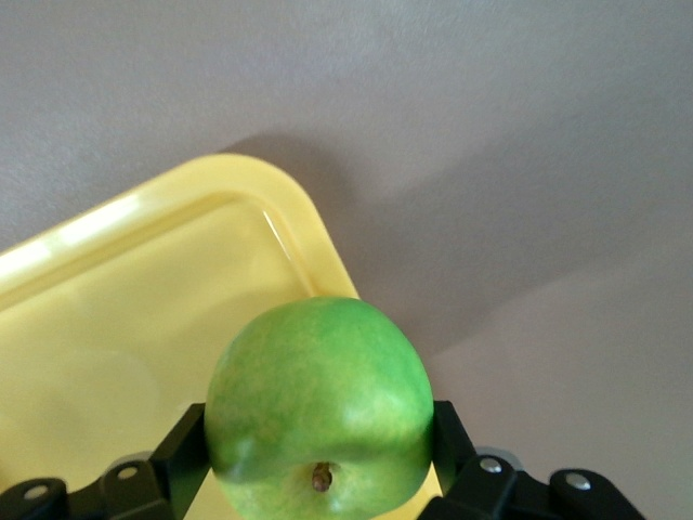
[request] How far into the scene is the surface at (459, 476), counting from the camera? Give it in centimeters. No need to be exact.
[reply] 10 cm
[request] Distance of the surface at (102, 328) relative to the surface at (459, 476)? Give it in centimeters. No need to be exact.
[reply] 18 cm
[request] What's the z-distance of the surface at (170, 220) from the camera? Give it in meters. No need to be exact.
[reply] 0.18 m
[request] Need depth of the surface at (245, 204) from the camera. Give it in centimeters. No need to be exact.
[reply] 19 cm
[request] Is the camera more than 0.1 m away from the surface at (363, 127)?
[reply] Yes
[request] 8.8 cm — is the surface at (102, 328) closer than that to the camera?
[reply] No
